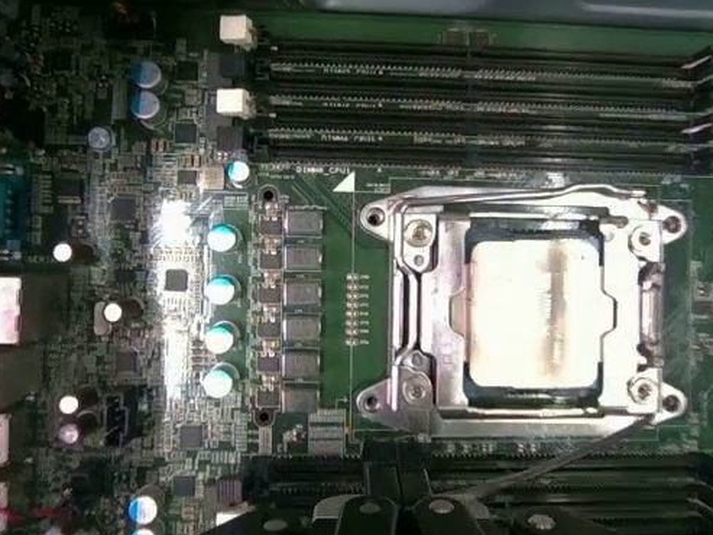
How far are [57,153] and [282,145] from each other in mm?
68

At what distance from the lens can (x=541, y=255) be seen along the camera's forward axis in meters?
0.170

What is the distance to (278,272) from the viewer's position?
17.4 cm

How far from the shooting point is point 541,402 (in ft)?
0.572

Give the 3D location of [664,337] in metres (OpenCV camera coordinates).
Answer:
(0.099, 0.022, 0.182)

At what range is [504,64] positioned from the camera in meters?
0.176

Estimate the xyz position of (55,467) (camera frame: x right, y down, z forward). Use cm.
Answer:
(-8.8, 5.9, 16.9)

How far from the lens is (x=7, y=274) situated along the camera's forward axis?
14.4 centimetres

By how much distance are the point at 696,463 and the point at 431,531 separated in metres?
0.119

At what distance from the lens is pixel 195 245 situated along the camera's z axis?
0.173 metres

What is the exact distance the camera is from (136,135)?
17.2 cm

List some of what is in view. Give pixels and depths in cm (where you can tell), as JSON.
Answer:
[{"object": "cpu", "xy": [535, 313], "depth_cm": 17.1}, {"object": "thin lever wire", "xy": [550, 464]}]

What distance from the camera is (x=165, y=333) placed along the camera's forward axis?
0.567ft

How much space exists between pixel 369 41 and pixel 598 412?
13.4 centimetres

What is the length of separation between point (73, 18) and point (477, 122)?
0.420 ft
